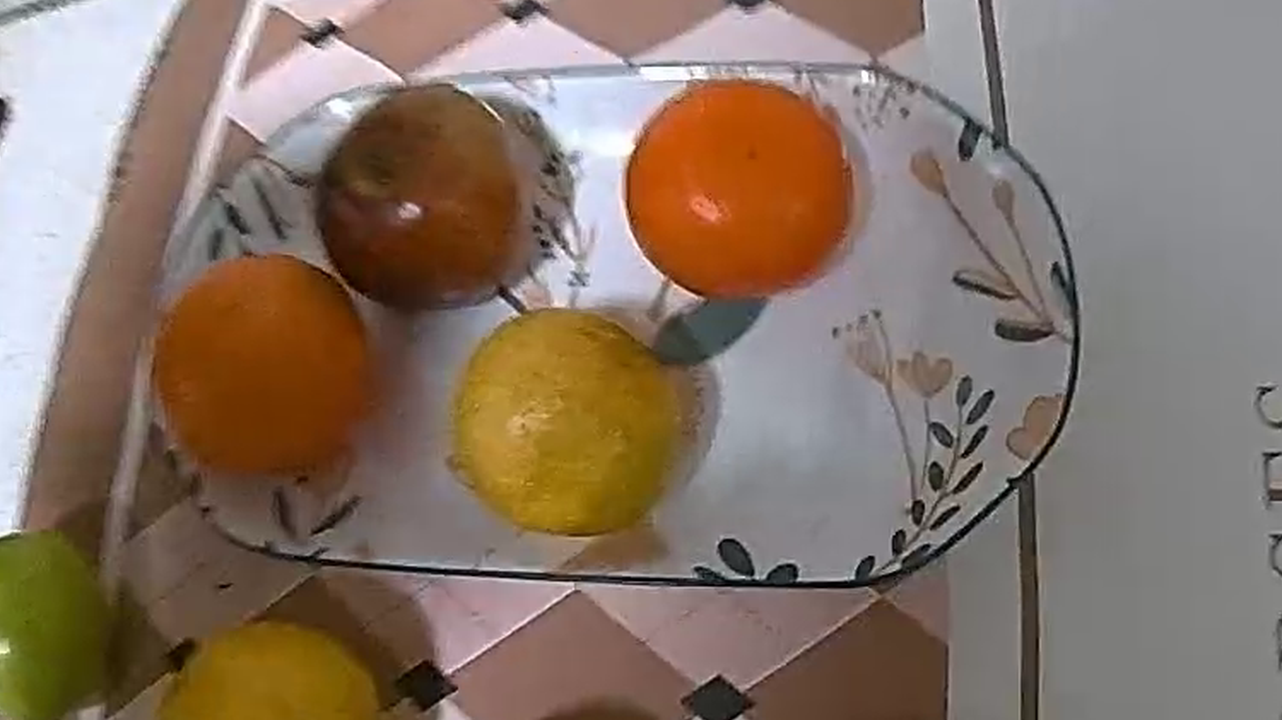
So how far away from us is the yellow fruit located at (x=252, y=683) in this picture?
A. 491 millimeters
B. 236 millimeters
B. 236 millimeters
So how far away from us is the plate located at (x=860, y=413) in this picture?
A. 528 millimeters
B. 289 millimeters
B. 289 millimeters
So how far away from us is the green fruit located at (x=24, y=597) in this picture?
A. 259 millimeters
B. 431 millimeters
A. 259 millimeters
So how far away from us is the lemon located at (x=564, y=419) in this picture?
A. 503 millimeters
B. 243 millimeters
B. 243 millimeters
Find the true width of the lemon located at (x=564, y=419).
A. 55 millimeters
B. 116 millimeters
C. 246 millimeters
A. 55 millimeters
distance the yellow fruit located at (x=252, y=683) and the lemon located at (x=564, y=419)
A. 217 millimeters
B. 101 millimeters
B. 101 millimeters
